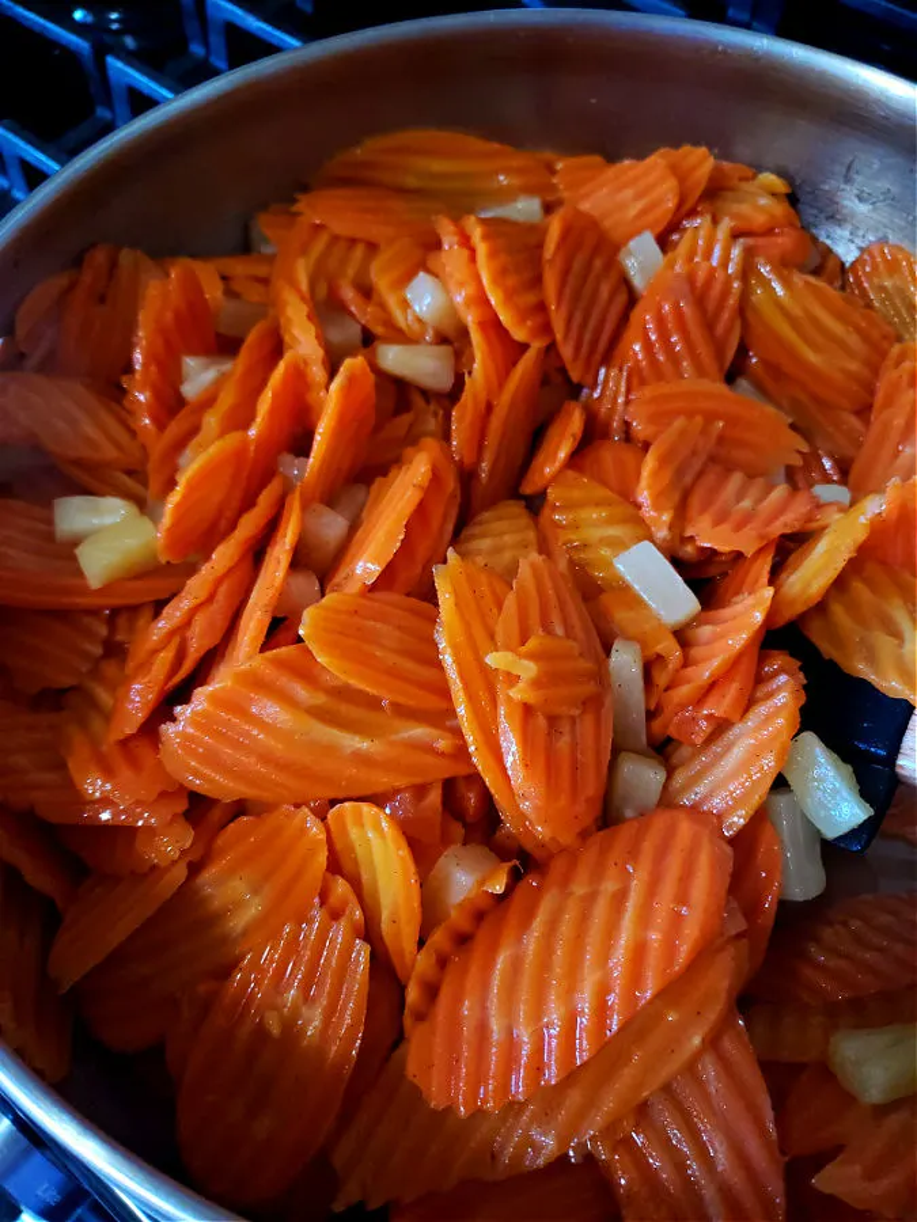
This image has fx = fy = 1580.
The range from the camera to the crinkle-cut carrot slice @ [538, 1123] is 25.8 centimetres.
The range from the camera to the surface at [575, 818] is 27.3 centimetres.
The range from the camera to the surface at [491, 353] is 31.2 centimetres.
The range from the camera to the surface at [355, 660] is 27.5 centimetres.
